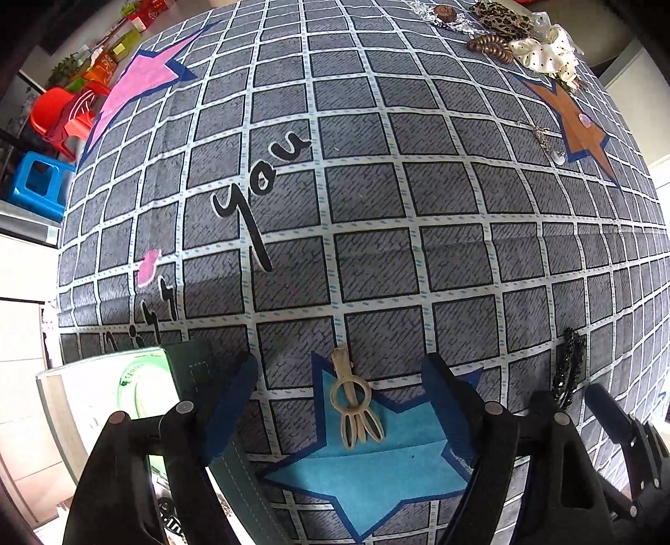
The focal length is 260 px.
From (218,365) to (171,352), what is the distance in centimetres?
3.5

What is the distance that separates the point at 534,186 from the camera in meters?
0.123

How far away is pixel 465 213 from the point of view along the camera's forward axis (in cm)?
12.3

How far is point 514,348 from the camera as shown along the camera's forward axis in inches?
4.56

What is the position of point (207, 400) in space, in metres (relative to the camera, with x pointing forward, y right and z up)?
(0.074, -0.044, -0.039)

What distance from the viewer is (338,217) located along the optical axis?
125 millimetres

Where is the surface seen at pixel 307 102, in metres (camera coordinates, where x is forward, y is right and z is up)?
(0.133, -0.019, 0.116)

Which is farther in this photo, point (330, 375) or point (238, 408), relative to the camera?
point (330, 375)

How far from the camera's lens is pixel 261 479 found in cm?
11.3

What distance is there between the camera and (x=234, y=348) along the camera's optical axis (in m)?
0.120

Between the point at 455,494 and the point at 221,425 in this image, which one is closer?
the point at 221,425

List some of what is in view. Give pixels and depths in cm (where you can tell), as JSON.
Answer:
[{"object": "green bangle", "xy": [142, 390]}, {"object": "white jewelry box", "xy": [104, 402]}, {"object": "cream hair clip", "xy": [355, 409], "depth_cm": 11.4}]

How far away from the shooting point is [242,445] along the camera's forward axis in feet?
0.378

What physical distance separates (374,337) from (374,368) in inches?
0.59

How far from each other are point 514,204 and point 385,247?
8.7cm

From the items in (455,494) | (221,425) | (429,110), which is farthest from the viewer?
(429,110)

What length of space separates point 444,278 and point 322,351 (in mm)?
69

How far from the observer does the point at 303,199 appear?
127mm
